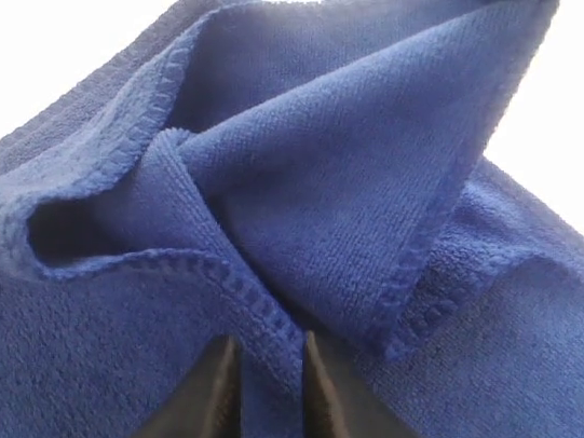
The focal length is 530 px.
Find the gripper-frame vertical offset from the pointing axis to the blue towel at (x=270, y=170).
Up by 0.038 meters.
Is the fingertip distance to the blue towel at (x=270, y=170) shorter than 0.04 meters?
No.
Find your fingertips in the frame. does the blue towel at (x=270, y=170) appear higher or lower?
Higher.
